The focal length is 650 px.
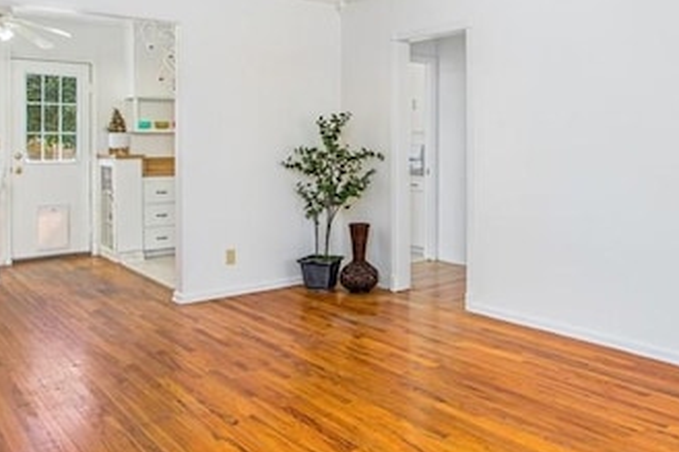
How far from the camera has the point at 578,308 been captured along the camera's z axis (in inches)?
158

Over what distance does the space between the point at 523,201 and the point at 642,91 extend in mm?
1106

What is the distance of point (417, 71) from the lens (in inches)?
249

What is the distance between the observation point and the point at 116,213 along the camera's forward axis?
22.7 ft

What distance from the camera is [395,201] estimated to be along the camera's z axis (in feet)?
17.6

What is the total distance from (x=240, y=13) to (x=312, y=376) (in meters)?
3.09

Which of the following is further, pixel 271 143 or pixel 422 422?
pixel 271 143

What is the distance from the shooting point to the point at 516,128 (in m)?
4.26

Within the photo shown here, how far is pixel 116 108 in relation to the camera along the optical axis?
23.7 feet

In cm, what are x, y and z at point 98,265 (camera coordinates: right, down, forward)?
(-235, 35, 679)

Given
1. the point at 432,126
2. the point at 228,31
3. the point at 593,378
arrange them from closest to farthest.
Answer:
1. the point at 593,378
2. the point at 228,31
3. the point at 432,126

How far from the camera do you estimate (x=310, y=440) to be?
2845 mm

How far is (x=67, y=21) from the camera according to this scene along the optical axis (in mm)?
6867

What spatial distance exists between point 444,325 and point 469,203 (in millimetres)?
901

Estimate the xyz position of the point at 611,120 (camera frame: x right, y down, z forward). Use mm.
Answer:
(1629, -629, 3672)

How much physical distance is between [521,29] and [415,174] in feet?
8.55

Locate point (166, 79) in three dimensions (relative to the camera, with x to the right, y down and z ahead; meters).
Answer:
(-1.86, -1.62, 7.16)

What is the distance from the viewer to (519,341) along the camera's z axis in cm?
402

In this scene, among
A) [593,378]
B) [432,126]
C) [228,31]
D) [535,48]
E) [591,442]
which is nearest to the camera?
[591,442]

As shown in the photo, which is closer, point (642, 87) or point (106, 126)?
point (642, 87)

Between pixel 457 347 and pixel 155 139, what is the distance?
4.67 m

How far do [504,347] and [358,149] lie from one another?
7.74 ft
